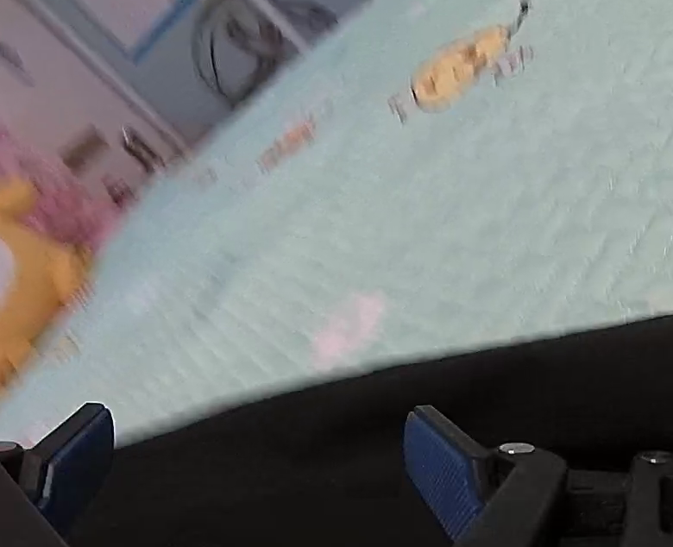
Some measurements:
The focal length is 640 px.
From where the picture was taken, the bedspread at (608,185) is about 24.0 cm away.
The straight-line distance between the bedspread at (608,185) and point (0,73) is 230.9 cm.
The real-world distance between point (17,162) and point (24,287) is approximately 67.3 cm.
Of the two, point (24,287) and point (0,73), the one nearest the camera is point (24,287).
